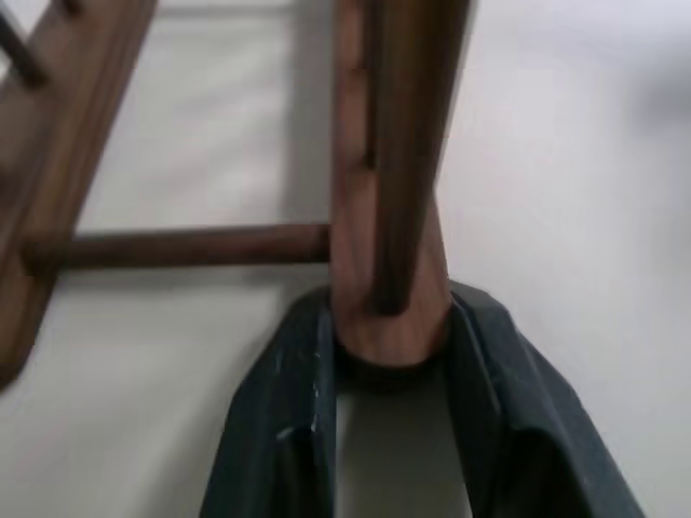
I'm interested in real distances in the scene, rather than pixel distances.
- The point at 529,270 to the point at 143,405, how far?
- 98mm
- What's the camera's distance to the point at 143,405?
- 94mm
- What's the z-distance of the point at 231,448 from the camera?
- 59mm
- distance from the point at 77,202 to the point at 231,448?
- 94mm
